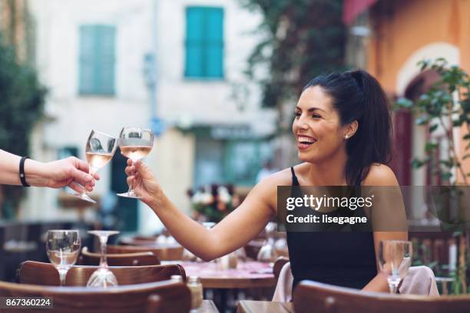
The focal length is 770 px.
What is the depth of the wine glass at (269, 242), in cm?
458.6
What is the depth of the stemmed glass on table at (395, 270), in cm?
237.7
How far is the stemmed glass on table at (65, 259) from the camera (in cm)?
244.7
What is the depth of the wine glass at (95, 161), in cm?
273.4
